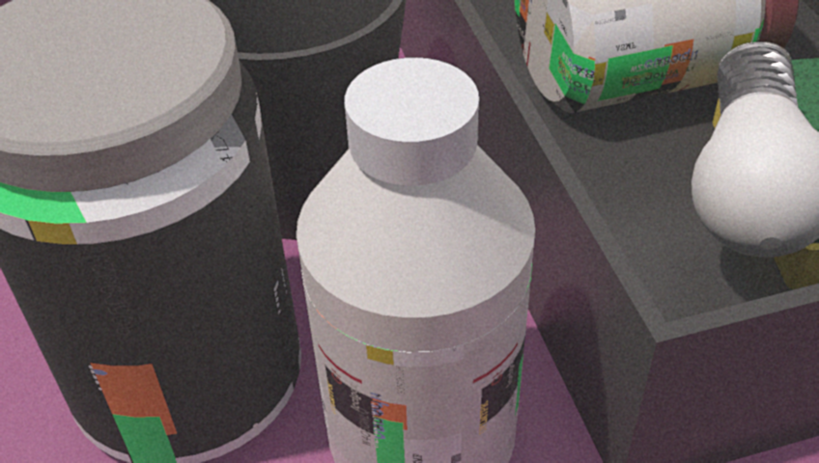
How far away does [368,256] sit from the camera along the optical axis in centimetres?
22.7

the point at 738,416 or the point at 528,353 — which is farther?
the point at 528,353

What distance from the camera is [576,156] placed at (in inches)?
15.75

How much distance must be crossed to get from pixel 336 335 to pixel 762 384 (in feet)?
0.401

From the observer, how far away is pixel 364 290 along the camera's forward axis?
0.752 feet

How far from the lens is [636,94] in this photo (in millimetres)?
393

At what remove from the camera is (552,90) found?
1.318ft

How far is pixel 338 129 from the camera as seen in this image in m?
0.332

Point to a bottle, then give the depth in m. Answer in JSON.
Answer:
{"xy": [417, 276], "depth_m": 0.226}

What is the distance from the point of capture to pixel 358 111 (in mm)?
217

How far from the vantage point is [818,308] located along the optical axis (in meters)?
0.254

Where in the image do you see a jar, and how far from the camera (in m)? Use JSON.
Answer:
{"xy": [144, 224], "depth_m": 0.229}

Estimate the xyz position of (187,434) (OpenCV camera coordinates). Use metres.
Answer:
(-0.066, 0.060, 0.290)

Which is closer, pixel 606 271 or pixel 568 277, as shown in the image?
pixel 606 271

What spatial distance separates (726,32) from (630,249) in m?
0.094

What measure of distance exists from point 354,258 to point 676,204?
7.52 inches

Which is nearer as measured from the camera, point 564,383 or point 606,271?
point 606,271

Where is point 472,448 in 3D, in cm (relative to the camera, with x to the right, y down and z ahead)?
(1.8, 6.1, 27.6)

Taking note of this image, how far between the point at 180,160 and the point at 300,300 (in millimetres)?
134
